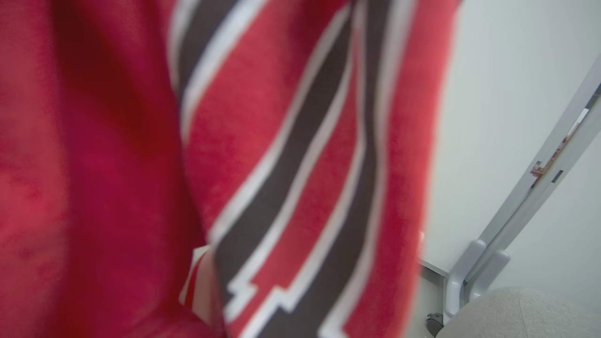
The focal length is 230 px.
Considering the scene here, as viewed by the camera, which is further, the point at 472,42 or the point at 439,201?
the point at 439,201

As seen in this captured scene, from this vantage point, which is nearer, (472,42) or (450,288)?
(472,42)

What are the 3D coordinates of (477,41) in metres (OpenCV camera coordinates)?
(0.428, -0.307, 0.536)

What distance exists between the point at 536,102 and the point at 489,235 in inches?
14.57

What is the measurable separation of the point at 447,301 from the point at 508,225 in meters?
0.273

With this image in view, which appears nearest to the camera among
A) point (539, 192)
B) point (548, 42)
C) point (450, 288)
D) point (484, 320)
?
point (484, 320)

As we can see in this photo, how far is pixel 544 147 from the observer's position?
52.8 cm

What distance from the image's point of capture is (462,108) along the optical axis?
1.939 ft

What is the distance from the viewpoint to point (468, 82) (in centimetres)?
56.8

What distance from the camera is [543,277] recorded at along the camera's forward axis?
0.590m

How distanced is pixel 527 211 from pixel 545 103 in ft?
0.898

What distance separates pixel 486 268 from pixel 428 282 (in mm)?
188

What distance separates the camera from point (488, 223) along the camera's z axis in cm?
63.2

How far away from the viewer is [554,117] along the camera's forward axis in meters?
0.502

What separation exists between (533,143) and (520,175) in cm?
8.6

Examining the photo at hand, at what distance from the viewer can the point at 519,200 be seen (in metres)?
0.582

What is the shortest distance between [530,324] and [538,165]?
1.358 feet

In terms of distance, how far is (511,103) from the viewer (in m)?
0.538

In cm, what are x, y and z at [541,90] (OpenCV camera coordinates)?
(55.9, -17.9, 50.2)

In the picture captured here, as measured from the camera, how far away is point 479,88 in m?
0.561

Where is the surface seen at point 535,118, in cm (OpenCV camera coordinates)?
(56.1, -11.8, 52.2)

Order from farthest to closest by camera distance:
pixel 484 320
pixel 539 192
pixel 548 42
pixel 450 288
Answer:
pixel 450 288, pixel 539 192, pixel 548 42, pixel 484 320
